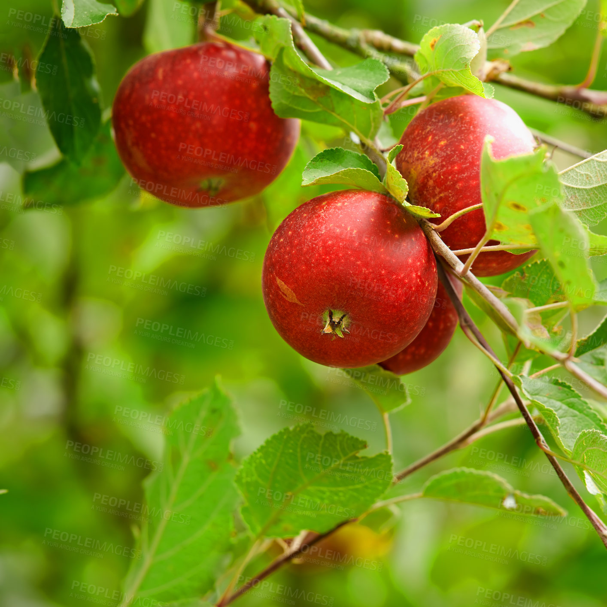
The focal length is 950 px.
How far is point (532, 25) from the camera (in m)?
0.39
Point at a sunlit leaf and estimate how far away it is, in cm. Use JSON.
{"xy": [309, 482], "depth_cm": 35.8}
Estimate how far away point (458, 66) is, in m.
0.30
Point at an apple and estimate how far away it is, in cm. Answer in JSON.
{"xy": [201, 125], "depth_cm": 36.6}
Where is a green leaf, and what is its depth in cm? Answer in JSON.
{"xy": [188, 503], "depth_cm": 38.6}
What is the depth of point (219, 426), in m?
0.39
